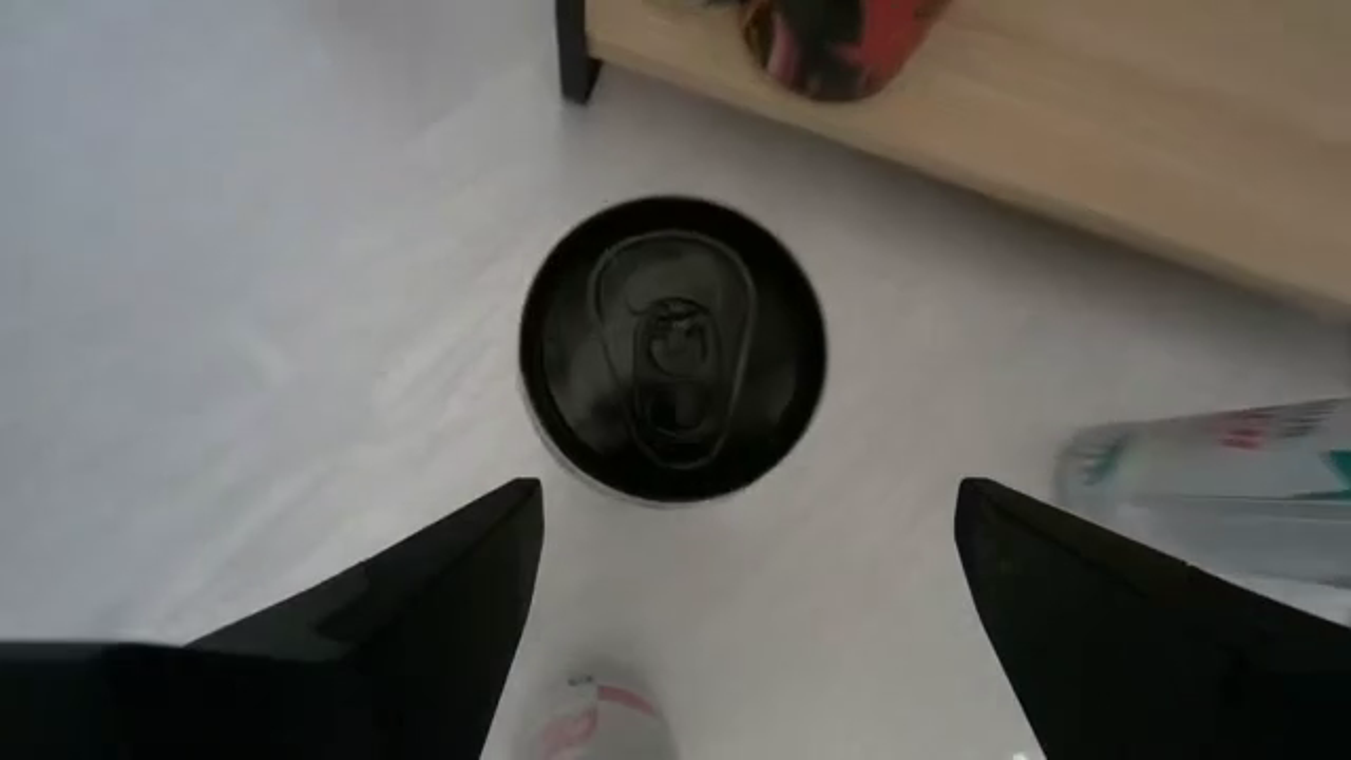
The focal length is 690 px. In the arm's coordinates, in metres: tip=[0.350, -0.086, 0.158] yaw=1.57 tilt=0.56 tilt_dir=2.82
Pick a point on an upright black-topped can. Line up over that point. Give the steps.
Upright black-topped can: pixel (674, 347)
Going straight down, the gripper lands at: (738, 505)
Offset right in the image ≈ -0.010 m
Offset up in the image ≈ 0.027 m
Image right, in the arm's axes = (cos(yaw), sin(yaw)) = (cos(1.57), sin(1.57)) = (0.001, 1.000)
Image up, in the arm's axes = (-sin(yaw), cos(yaw)) = (-1.000, 0.001)
Move = offset right · image right + offset up · image up = -0.010 · (0.001, 1.000) + 0.027 · (-1.000, 0.001) = (-0.027, -0.010) m
New position = tip + move = (0.350, -0.086) + (-0.027, -0.010) = (0.323, -0.096) m
Distance to move = √((-0.027)² + (-0.010)²) = 0.029 m
Lined up before moving (within 0.02 m)? 0.029 ≥ 0.02, so no
